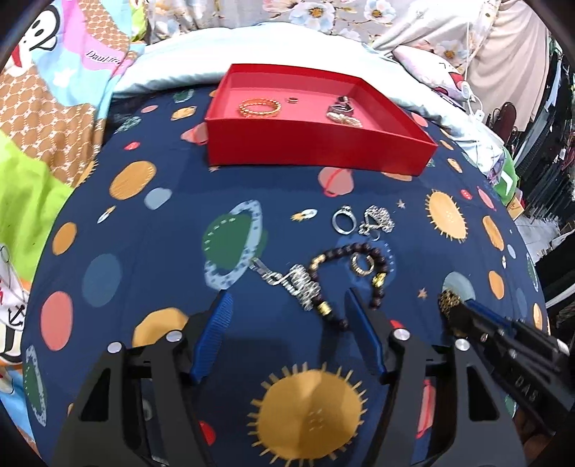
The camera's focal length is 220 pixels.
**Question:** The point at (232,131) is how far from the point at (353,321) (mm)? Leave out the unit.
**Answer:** 163

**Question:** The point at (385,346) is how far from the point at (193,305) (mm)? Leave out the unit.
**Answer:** 109

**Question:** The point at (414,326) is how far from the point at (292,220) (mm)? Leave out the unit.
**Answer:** 124

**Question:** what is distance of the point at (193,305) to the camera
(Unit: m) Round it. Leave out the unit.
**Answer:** 0.12

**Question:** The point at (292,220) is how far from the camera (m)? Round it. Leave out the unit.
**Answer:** 0.17

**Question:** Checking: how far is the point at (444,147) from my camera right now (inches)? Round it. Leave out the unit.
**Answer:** 13

